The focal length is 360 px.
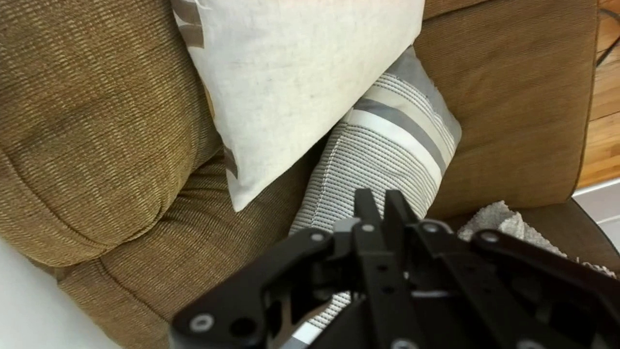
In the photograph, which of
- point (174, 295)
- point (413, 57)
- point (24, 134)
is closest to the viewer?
point (24, 134)

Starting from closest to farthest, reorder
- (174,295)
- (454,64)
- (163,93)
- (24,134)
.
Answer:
1. (24,134)
2. (163,93)
3. (174,295)
4. (454,64)

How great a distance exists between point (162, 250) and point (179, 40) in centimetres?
25.6

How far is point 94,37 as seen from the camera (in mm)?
324

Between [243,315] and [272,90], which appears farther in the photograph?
[272,90]

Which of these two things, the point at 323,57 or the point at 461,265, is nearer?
the point at 461,265

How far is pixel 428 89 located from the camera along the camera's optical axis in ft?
1.82

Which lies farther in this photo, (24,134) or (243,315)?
(24,134)

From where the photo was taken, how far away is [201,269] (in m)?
0.48

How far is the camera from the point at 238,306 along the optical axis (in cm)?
8.9

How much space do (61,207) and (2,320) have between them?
0.21 m

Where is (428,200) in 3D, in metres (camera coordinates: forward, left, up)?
(0.581, -0.189, -0.041)

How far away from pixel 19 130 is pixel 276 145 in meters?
0.24

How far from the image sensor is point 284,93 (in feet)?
1.27

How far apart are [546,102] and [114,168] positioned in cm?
78.7

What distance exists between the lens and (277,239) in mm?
577

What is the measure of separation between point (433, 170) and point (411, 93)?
0.13 meters

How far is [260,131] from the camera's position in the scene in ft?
1.32

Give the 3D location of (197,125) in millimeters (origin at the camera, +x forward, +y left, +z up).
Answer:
(447, 145, 64)

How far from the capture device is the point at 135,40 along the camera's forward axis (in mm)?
352

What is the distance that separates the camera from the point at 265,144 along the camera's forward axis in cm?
41.1

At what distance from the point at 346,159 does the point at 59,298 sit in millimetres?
462

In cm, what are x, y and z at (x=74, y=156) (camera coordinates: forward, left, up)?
(34.3, 23.0, 1.9)
